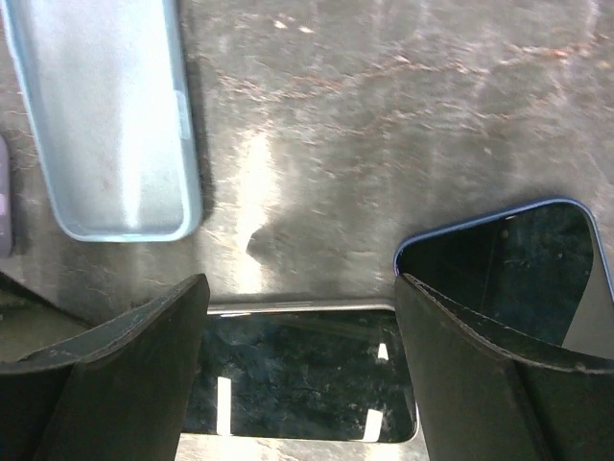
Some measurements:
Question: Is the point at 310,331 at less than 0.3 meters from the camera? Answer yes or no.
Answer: yes

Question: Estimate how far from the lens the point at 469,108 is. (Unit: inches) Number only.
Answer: 5.4

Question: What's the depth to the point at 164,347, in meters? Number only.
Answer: 0.102

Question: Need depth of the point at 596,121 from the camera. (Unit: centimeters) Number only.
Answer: 13.0

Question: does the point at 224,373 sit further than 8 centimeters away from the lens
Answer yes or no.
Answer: yes

